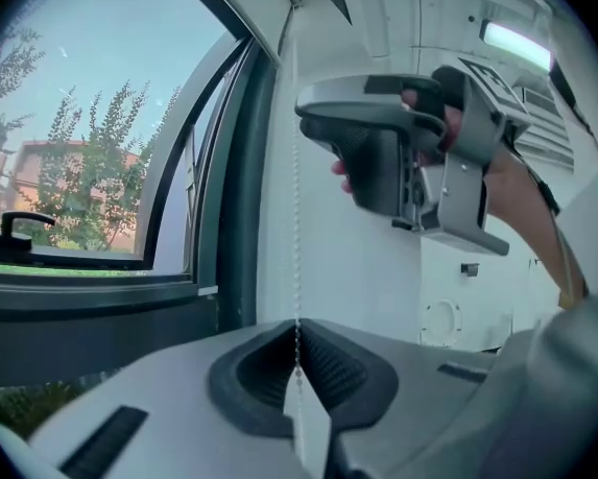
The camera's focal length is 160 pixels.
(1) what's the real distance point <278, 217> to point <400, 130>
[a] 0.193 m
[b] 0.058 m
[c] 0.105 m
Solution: [a] 0.193 m
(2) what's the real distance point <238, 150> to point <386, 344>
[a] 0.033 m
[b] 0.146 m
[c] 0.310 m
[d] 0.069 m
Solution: [c] 0.310 m
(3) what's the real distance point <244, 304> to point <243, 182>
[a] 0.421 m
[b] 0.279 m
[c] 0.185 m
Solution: [c] 0.185 m
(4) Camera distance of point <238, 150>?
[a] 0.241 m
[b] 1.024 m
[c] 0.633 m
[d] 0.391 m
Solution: [a] 0.241 m
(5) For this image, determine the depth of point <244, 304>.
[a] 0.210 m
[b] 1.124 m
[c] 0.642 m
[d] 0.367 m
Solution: [a] 0.210 m
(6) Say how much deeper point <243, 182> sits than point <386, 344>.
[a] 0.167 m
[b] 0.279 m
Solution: [a] 0.167 m
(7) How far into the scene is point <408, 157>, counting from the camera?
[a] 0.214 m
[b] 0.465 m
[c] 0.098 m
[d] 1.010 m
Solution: [c] 0.098 m
